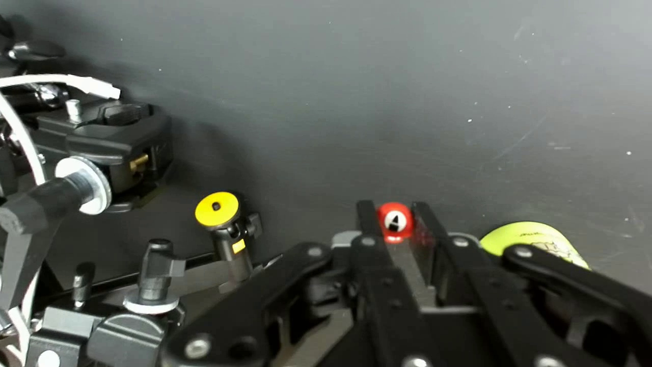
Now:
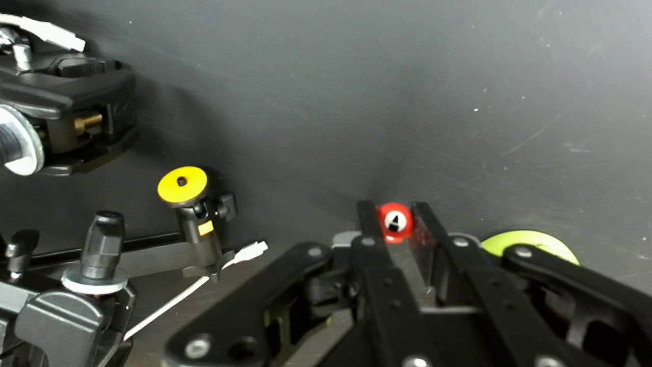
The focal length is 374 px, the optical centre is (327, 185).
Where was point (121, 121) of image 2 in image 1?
[161, 158]
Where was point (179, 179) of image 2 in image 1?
[214, 204]
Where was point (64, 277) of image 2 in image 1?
[126, 301]
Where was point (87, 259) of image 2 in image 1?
[145, 283]
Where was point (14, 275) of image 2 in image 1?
[78, 304]
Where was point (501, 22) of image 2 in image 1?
[484, 46]
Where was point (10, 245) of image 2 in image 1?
[76, 277]
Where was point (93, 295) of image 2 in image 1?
[153, 315]
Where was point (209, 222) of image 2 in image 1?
[241, 240]
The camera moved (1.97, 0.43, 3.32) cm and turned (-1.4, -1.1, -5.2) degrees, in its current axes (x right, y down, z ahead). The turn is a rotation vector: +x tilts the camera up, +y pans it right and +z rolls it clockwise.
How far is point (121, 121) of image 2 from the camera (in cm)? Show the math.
Same point in image 1: (161, 158)
Lens distortion: small
With the camera's turn undone = (161, 158) rotated by (1.4, 1.1, 5.2) degrees = (173, 135)
Parallax in x = 173 - 121 = 52 px
Pixels from centre = 173 - 327 = -154 px
Depth = (focal length * move right - pixels from centre * move ahead) / parallax = (374 * 1.97 - (-154) * 3.32) / 52 = (736.78 - (-511.28)) / 52 = 1248.06 / 52 = 24.0 cm
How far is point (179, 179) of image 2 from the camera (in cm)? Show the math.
Same point in image 1: (214, 204)
Lens distortion: small
With the camera's turn undone = (214, 204) rotated by (1.4, 1.1, 5.2) degrees = (221, 185)
Parallax in x = 221 - 179 = 42 px
Pixels from centre = 221 - 327 = -106 px
Depth = (focal length * move right - pixels from centre * move ahead) / parallax = (374 * 1.97 - (-106) * 3.32) / 42 = (736.78 - (-351.92)) / 42 = 1088.7 / 42 = 25.9 cm
